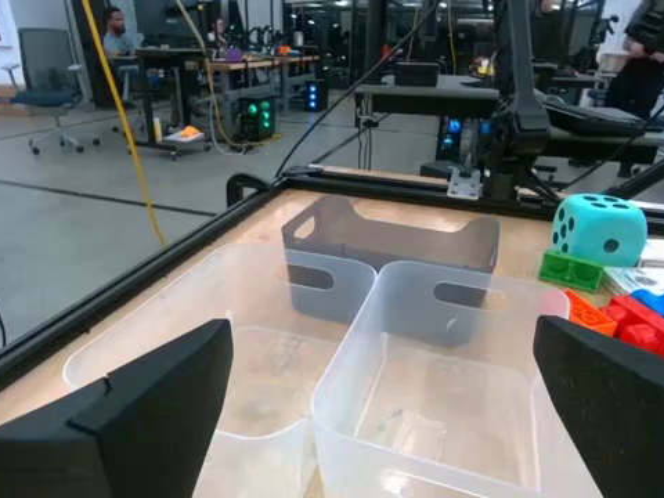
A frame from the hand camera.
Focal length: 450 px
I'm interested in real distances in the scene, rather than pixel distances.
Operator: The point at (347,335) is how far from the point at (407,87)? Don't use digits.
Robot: one thousand five millimetres
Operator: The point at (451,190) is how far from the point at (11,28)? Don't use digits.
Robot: five thousand nine hundred eighteen millimetres
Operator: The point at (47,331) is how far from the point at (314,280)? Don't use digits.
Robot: two hundred thirty-seven millimetres
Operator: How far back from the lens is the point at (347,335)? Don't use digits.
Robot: two hundred eighty-one millimetres
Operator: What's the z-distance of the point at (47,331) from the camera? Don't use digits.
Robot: three hundred ninety-one millimetres
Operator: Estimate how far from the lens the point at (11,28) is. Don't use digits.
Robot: four thousand eight hundred forty-one millimetres
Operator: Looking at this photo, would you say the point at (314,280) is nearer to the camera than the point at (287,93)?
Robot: yes
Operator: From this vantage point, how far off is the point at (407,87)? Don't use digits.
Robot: one thousand one hundred fifty-one millimetres
